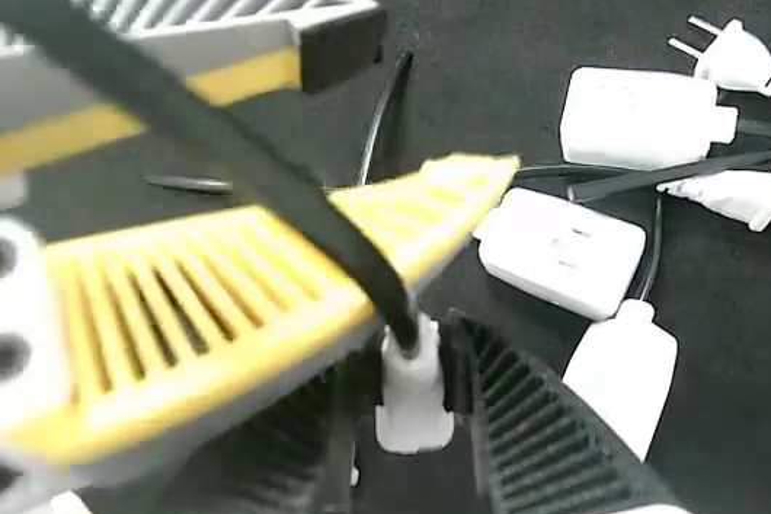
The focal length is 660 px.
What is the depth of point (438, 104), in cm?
26.2
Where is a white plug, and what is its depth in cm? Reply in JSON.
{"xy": [751, 197], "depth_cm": 21.8}
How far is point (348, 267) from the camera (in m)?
0.08
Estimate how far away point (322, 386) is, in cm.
10.5
